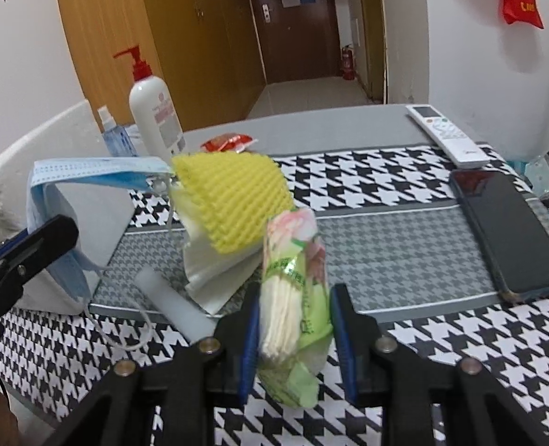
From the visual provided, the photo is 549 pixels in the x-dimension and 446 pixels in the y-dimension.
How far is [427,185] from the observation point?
0.273m

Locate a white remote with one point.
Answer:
(446, 135)

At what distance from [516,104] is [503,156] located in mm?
311

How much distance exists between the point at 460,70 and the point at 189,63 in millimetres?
1490

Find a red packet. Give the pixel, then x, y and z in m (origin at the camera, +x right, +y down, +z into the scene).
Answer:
(228, 142), at (-0.063, -0.109, 0.380)

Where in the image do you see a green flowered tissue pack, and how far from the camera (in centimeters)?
(294, 287), 9.7 centimeters

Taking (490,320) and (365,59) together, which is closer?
(490,320)

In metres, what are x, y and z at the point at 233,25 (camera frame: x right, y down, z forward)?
(-0.434, -1.878, 2.253)

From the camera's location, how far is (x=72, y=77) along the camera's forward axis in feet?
3.921

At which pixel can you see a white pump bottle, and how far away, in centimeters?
(154, 110), 34.3 centimeters

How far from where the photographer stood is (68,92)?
1.184 meters

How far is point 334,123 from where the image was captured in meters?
0.426

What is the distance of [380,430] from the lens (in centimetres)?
12.3

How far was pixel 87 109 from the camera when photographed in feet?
0.824

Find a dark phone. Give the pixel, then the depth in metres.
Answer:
(509,231), 0.186 metres

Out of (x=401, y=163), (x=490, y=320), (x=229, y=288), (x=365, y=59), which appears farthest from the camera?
(x=365, y=59)

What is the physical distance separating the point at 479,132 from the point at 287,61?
2.876 meters

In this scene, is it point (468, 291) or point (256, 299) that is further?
point (468, 291)

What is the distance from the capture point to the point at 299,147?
0.381 meters

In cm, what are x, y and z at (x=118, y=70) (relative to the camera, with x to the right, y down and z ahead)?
(-86.3, -81.0, 122.6)

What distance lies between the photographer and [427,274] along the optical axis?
7.67 inches

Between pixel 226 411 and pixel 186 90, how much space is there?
168.7 cm

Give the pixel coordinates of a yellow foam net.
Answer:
[233, 198]
